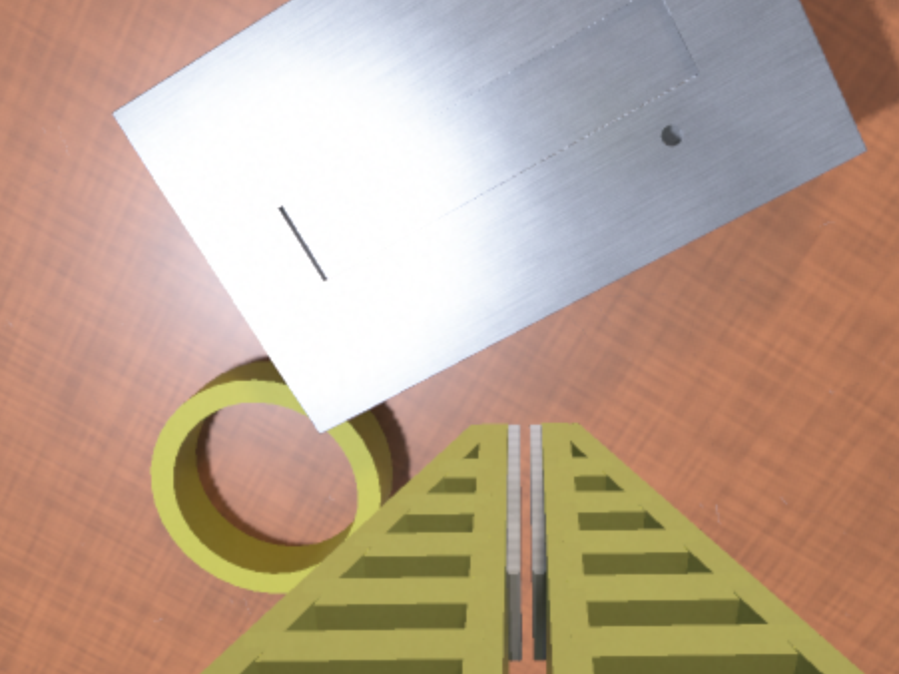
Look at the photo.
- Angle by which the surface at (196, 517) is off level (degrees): 89
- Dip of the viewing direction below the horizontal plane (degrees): 71
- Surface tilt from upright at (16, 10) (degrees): 90
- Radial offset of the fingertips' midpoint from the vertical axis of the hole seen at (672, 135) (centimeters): 3
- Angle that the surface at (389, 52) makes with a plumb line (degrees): 90
